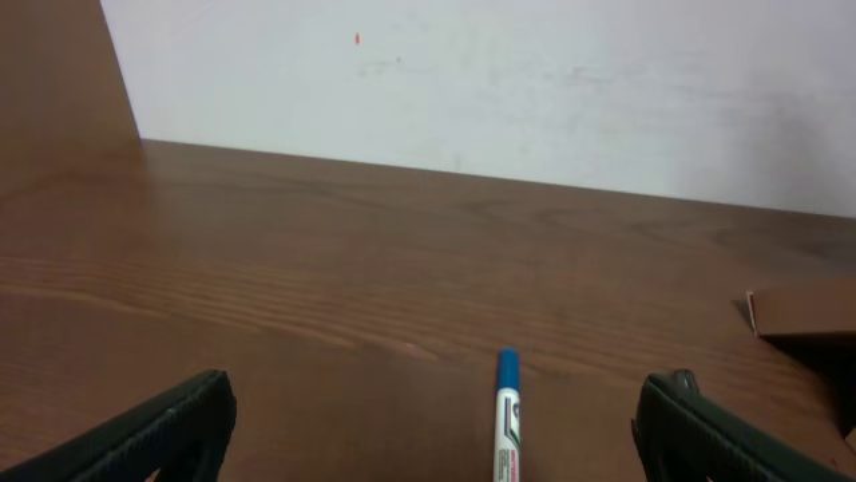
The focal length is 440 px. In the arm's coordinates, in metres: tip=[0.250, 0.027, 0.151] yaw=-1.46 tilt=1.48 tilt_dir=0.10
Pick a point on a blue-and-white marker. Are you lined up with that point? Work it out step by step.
Blue-and-white marker: at (506, 442)
Where the gripper would land, going straight down: below the picture
Offset right in the picture ≈ 0.053 m
Offset up in the picture ≈ 0.090 m
Picture right, in the arm's axes = (cos(yaw), sin(yaw)) = (cos(-1.46), sin(-1.46)) = (0.111, -0.994)
Picture up, in the arm's axes = (-sin(yaw), cos(yaw)) = (0.994, 0.111)
Move = offset right × picture right + offset up × picture up = 0.053 × (0.111, -0.994) + 0.090 × (0.994, 0.111) = (0.095, -0.043) m
Target = tip + move = (0.250, 0.027) + (0.095, -0.043) = (0.345, -0.016) m
Length of the move = √(0.095² + (-0.043)²) = 0.104 m
Lined up (within 0.02 m)? 0.104 ≥ 0.02, so no
